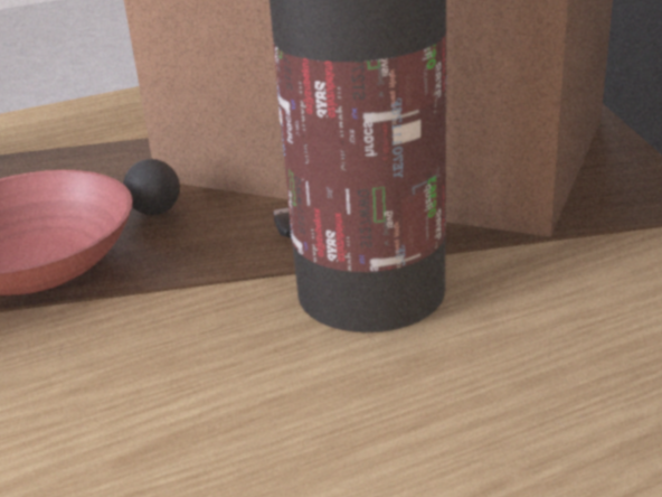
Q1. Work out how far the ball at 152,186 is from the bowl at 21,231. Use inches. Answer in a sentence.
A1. The Euclidean distance from the ball at 152,186 to the bowl at 21,231 measures 3.8 inches.

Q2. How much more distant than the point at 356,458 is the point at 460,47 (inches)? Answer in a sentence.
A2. The camera's distance to the point at 460,47 is greater than its distance to the point at 356,458 by 4.8 inches.

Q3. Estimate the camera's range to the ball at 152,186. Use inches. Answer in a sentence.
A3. Along the camera's viewing axis, the ball at 152,186 is 24.0 inches out.

